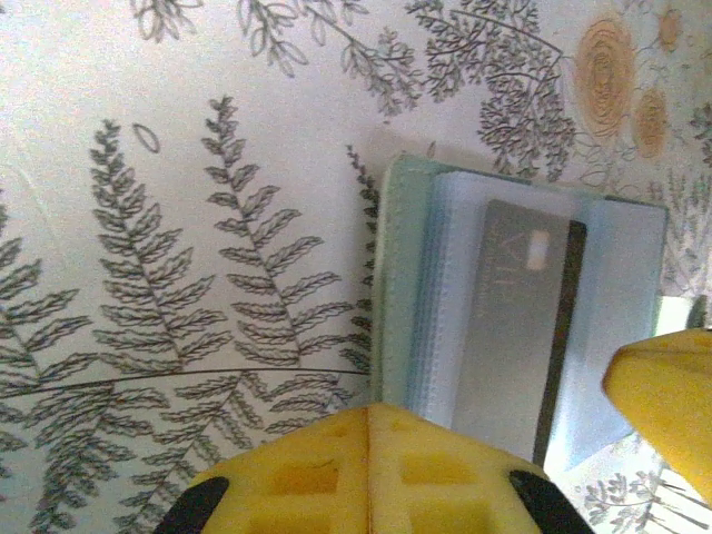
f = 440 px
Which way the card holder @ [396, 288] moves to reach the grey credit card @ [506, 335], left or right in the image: right.
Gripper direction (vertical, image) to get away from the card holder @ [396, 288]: down.
